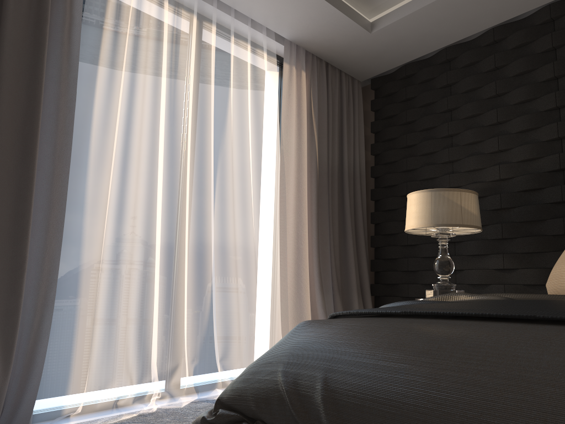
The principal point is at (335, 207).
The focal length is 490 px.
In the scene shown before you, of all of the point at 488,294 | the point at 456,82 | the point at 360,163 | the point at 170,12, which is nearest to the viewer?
the point at 488,294

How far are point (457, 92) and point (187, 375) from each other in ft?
8.76

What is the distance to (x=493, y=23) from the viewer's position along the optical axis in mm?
3394

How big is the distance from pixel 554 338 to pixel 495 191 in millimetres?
2520

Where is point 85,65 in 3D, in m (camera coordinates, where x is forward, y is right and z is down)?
(2.46, -1.27, -0.72)

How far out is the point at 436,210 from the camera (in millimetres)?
2789

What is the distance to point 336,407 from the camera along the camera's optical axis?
3.49 feet

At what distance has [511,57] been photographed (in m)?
3.32

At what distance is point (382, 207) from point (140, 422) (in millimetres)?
2375

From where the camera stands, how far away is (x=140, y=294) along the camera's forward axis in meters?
2.59

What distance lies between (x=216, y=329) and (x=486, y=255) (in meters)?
1.82

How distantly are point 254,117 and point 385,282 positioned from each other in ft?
5.37

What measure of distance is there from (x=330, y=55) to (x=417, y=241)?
1633mm

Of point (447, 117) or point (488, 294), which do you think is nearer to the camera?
point (488, 294)

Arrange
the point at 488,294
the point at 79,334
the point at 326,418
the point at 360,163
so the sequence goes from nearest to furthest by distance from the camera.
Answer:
the point at 326,418
the point at 488,294
the point at 79,334
the point at 360,163

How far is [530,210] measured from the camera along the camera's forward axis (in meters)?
3.06

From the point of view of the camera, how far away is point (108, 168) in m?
2.48

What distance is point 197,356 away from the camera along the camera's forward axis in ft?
9.37

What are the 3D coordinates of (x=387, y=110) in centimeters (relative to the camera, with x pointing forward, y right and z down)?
(410, 43, -82)

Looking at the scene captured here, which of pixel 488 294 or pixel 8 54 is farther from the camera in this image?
pixel 8 54

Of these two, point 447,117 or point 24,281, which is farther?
point 447,117

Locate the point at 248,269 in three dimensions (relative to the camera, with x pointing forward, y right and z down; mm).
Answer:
(3193, -575, 411)

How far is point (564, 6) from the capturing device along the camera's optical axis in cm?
308
